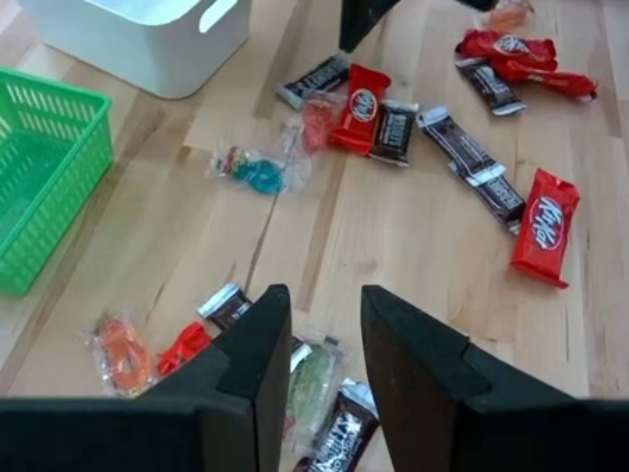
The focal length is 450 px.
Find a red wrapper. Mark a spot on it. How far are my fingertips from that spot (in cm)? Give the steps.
Where the fingertips would meet: pixel (327, 304), depth ≈ 11.0 cm
Red wrapper: pixel (552, 200), depth ≈ 32.4 cm
Ahead = object depth - fingertip depth = 32.4 - 11.0 = 21.4 cm
Right of the fingertips ≈ 18.3 cm
Down from the fingertips ≈ -3.7 cm
Total distance = √(ahead² + right² + down²) = √(21.4² + 18.3² + (-3.7)²) = 28.4 cm
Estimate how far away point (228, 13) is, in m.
0.374
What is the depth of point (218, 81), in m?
0.401
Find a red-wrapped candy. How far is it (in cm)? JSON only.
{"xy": [370, 81], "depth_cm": 39.4}
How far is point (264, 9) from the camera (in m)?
0.453
